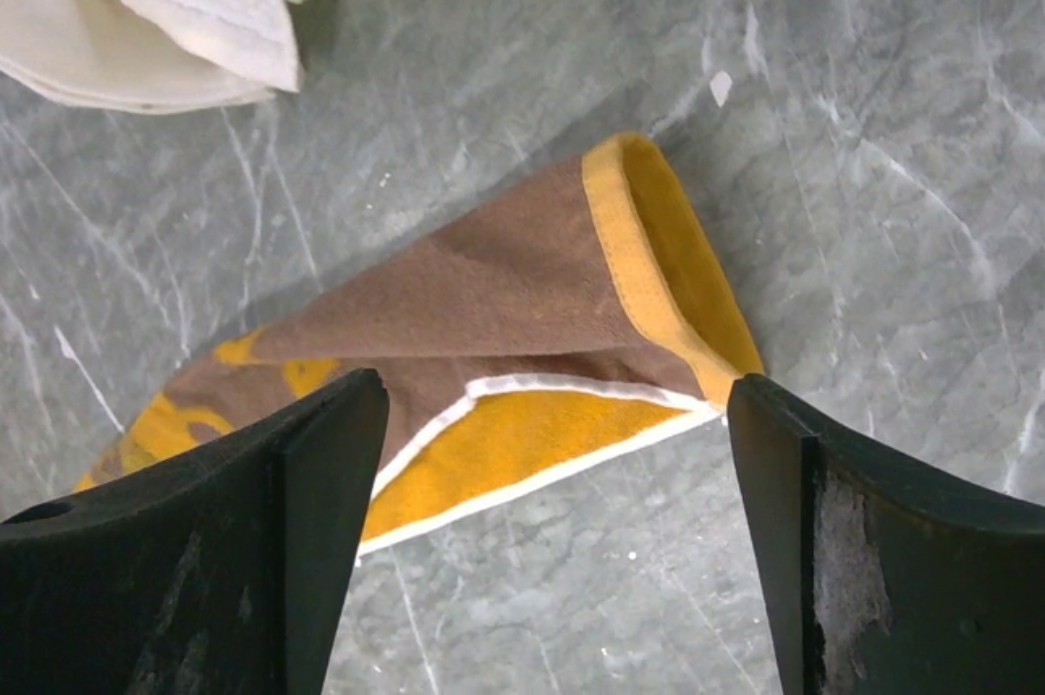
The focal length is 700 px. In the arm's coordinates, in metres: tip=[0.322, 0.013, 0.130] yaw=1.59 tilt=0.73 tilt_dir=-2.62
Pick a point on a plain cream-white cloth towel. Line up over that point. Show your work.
Plain cream-white cloth towel: pixel (114, 8)
Where the gripper would land: (658, 311)
Error right in the image ~ -0.245 m
Error up in the image ~ 0.104 m
Image right, in the arm's axes = (cos(yaw), sin(yaw)) = (cos(1.59), sin(1.59)) = (-0.019, 1.000)
Image up, in the arm's axes = (-sin(yaw), cos(yaw)) = (-1.000, -0.019)
Move = error right * image right + error up * image up = -0.245 * (-0.019, 1.000) + 0.104 * (-1.000, -0.019) = (-0.099, -0.247) m
New position = tip + move = (0.322, 0.013) + (-0.099, -0.247) = (0.223, -0.234) m
Distance to move = sqrt((-0.099)**2 + (-0.247)**2) = 0.266 m
Lined up before the move (within 0.02 m)? 0.266 >= 0.02, so no
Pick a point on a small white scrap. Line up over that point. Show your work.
Small white scrap: pixel (719, 84)
Where the gripper would land: (658, 311)
Error right in the image ~ 0.004 m
Error up in the image ~ 0.069 m
Image right, in the arm's axes = (cos(yaw), sin(yaw)) = (cos(1.59), sin(1.59)) = (-0.019, 1.000)
Image up, in the arm's axes = (-sin(yaw), cos(yaw)) = (-1.000, -0.019)
Move = error right * image right + error up * image up = 0.004 * (-0.019, 1.000) + 0.069 * (-1.000, -0.019) = (-0.069, 0.003) m
New position = tip + move = (0.322, 0.013) + (-0.069, 0.003) = (0.253, 0.016) m
Distance to move = sqrt((-0.069)**2 + 0.003**2) = 0.069 m
Lined up before the move (within 0.02 m)? 0.069 >= 0.02, so no
